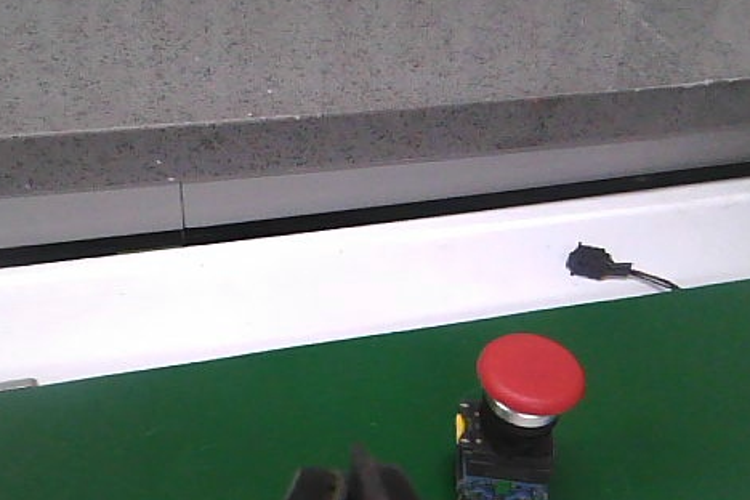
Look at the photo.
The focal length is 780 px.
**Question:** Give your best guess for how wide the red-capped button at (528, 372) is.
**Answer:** About 1.5 inches.

